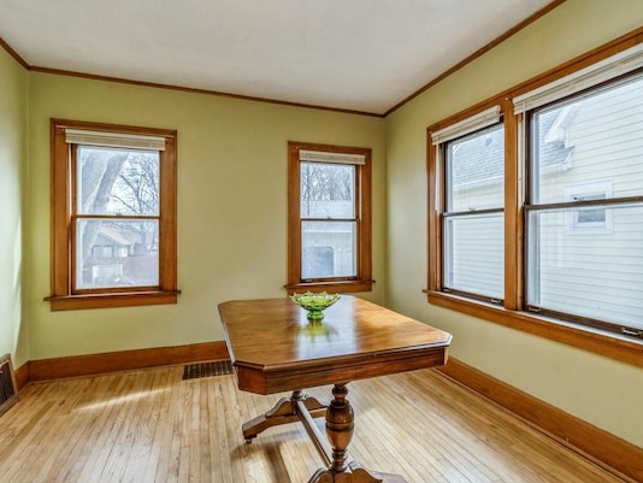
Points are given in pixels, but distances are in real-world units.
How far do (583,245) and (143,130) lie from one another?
11.9 ft

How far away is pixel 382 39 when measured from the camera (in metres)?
2.67

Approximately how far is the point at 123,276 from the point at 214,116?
1761 millimetres

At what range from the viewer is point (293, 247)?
154 inches

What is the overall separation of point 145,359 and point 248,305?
1714 mm

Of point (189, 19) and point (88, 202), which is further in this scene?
point (88, 202)

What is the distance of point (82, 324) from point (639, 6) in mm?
4441

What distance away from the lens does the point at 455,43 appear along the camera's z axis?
2729mm

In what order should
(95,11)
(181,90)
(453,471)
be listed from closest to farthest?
(453,471) → (95,11) → (181,90)

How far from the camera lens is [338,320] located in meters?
2.00

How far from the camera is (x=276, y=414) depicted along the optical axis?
229 centimetres

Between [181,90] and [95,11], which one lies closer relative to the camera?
[95,11]

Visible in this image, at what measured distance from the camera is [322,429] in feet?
7.69

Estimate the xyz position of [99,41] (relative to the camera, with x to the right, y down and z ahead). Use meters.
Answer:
(-1.62, -1.45, 2.79)

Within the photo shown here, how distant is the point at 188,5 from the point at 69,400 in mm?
2929

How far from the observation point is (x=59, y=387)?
3101 mm

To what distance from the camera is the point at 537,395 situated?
2.30m

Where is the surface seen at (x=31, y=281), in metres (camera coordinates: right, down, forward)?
(-2.46, 0.34, 3.22)

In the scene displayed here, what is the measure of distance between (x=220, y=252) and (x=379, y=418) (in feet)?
7.12

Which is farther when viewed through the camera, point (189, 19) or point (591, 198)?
point (189, 19)

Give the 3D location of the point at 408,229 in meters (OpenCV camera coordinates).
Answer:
(0.92, -0.12, 3.82)

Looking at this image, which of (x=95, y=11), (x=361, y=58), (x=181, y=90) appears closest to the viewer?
(x=95, y=11)

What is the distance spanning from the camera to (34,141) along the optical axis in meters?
3.24
